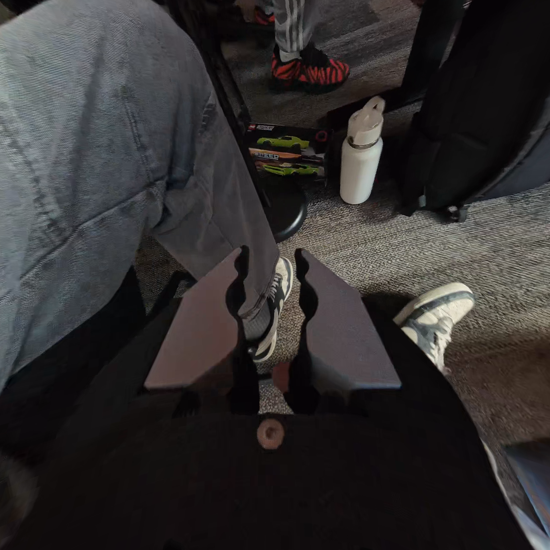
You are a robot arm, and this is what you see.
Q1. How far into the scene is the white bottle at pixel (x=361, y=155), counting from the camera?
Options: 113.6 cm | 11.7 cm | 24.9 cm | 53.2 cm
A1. 53.2 cm

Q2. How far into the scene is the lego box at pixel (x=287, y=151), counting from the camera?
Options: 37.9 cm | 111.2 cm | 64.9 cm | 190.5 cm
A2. 64.9 cm

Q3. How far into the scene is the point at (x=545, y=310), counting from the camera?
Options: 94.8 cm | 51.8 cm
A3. 51.8 cm

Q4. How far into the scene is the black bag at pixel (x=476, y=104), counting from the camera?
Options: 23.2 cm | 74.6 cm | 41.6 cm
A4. 41.6 cm

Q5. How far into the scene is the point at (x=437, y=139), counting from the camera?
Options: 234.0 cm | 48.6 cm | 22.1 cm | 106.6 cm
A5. 48.6 cm

